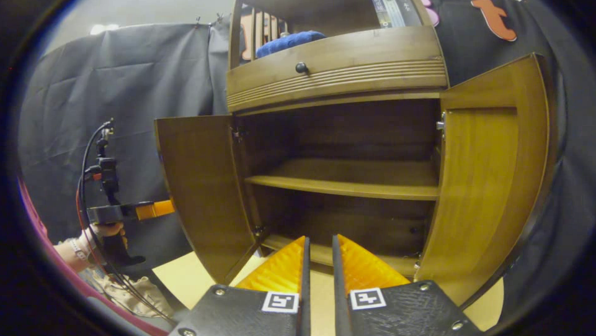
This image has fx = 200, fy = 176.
Is point column 439, row 84 more distant from the camera than 20 inches? (yes/no)
No.
Which sits in front relative to the camera, point column 198, row 71 or the shoe cabinet @ column 339, row 70? (Use null if it's out of view.)
The shoe cabinet @ column 339, row 70.
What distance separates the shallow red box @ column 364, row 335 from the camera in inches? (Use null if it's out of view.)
null
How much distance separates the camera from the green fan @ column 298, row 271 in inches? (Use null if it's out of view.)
null
